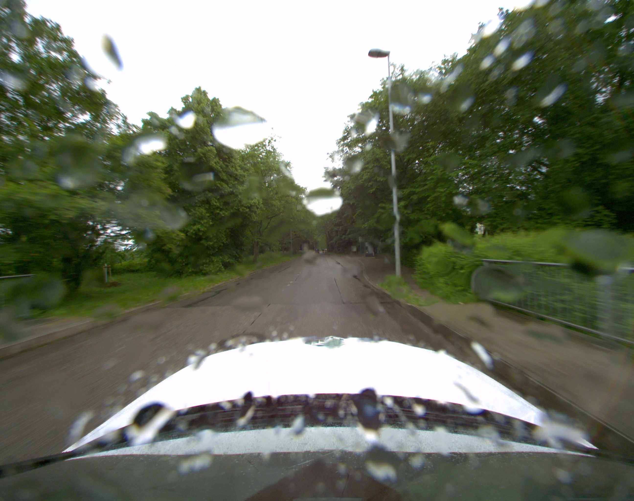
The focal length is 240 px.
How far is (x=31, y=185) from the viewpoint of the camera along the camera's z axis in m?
6.98

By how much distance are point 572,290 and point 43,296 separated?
11142 mm

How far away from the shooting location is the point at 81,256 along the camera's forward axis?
810cm

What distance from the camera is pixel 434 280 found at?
7.04 meters

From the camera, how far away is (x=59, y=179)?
6.77 m

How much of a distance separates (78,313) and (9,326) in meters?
1.24

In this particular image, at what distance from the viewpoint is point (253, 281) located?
1270 centimetres

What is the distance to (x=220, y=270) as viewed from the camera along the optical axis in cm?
1616

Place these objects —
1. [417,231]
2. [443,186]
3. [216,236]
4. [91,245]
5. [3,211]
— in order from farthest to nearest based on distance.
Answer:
[216,236], [417,231], [443,186], [91,245], [3,211]

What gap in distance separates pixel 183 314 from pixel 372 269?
12.1m

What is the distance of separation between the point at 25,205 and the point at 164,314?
3951 millimetres

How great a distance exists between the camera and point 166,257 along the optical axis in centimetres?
1608

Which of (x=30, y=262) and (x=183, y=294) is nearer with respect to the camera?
(x=30, y=262)

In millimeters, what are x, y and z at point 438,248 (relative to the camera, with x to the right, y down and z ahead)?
(3836, -12, 7789)

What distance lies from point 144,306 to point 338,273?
10.7 metres

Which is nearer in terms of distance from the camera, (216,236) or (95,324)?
(95,324)

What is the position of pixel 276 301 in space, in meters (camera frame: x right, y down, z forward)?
(-1.39, 1.60, 7.39)

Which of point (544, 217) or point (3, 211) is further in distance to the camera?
point (544, 217)

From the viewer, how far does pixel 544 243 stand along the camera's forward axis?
214 inches

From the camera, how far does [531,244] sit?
5.44 meters

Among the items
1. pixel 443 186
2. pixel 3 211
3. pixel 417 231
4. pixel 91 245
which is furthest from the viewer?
pixel 417 231

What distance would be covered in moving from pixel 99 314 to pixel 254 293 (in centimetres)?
425

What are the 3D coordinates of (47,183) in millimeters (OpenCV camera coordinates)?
(-7567, -1801, 6558)
